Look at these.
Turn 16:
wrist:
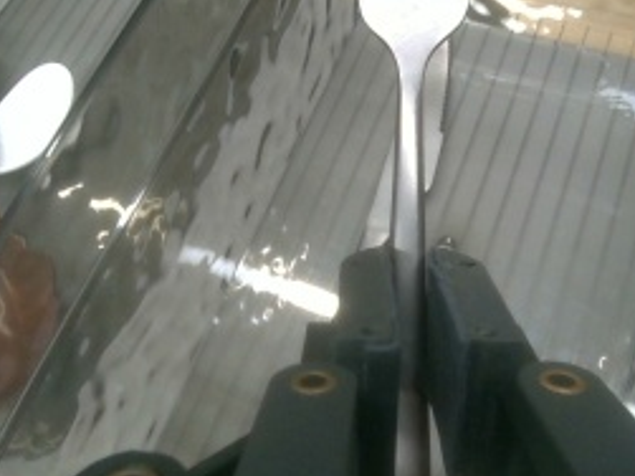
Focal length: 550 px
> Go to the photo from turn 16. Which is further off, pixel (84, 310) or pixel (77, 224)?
Looks like pixel (77, 224).
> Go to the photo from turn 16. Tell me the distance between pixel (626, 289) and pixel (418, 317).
They're about 5.6 in apart.
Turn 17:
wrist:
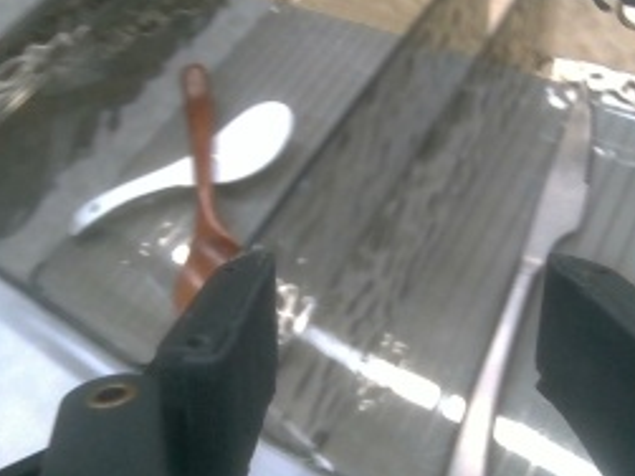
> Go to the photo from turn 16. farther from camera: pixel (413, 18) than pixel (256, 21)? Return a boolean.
false
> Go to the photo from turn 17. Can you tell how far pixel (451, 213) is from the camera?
Looks like 10.3 in.
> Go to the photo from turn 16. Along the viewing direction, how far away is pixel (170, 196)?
Approximately 6.6 in.
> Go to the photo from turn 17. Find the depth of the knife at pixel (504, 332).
I'd estimate 9.1 in.
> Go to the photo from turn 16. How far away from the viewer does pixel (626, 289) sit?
7.6 in from the camera.
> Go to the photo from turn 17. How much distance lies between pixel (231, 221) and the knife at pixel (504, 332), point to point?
~5.9 in
